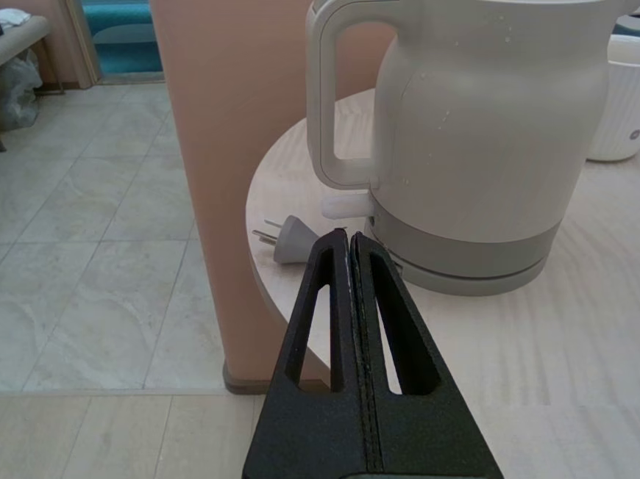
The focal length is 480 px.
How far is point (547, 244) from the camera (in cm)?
33.5
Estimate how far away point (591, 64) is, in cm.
25.6
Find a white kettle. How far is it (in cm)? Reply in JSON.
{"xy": [474, 147], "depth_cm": 27.6}
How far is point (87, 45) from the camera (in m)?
2.72
